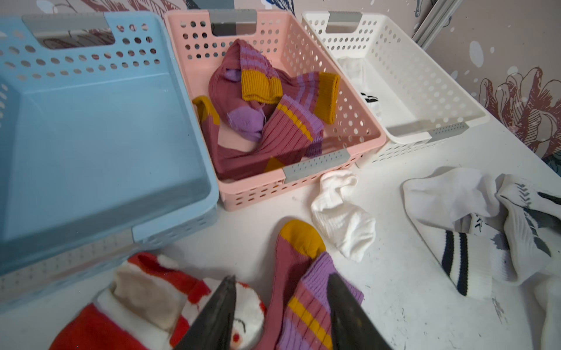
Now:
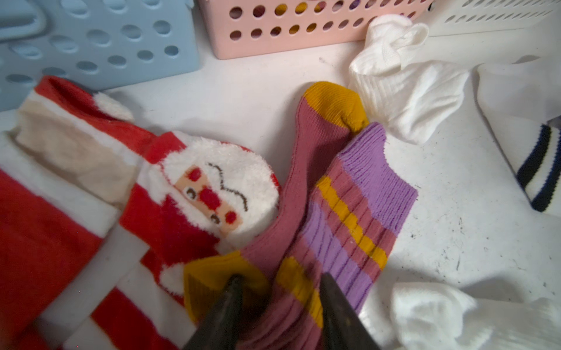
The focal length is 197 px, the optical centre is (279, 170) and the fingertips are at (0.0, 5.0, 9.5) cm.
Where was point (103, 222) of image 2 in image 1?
[160, 345]
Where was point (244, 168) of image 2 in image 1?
[243, 302]
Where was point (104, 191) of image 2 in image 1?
[161, 322]
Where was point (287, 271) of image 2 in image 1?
out of view
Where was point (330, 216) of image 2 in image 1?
[299, 324]
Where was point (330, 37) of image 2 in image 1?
[297, 186]
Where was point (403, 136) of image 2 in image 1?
[347, 257]
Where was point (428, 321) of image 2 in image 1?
out of view
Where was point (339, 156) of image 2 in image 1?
[302, 280]
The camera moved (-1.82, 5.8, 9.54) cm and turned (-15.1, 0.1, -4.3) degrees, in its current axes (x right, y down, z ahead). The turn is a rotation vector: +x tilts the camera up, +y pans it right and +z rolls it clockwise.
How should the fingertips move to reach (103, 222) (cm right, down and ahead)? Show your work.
Match in image 1: (160, 345)
Lens distortion: small
With the camera's turn undone = (160, 345) rotated by (15.1, -0.1, 4.3) degrees = (170, 261)
Disparity in x = 170 − 103 = 67 px
Pixels from centre = 170 − 279 = -109 px
Depth = (focal length × move right − pixels from centre × move ahead) ÷ disparity = (197 × (-1.82) − (-109) × 9.54) ÷ 67 = (-358.54 − (-1039.86)) ÷ 67 = 681.32 ÷ 67 = 10.2 cm
Right of the camera ≈ -9.1 cm
Down from the camera ≈ 2.5 cm
From the fingertips = (right, down, depth) − fingertips = (-9.1, 2.5, 10.2) − (0.0, 5.0, 9.5) = (-9.1, -2.5, 0.7) cm
Would the fingertips close on that exact spot? no
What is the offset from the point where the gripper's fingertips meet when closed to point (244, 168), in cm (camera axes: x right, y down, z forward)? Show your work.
Match in image 1: (243, 302)
Lens distortion: small, but non-square pixels can throw off triangulation
Depth ≈ 9.9 cm
Right of the camera = (x − centre x) × depth ÷ focal length = (244 − 279) × 9.9 ÷ 197 = -1.8 cm
Down from the camera = (y − centre y) × depth ÷ focal length = (168 − 170) × 9.9 ÷ 197 = -0.1 cm
From the fingertips = (right, down, depth) − fingertips = (-1.8, -0.1, 9.9) − (0.0, 5.0, 9.5) = (-1.8, -5.1, 0.4) cm
Would the fingertips close on that exact spot? no
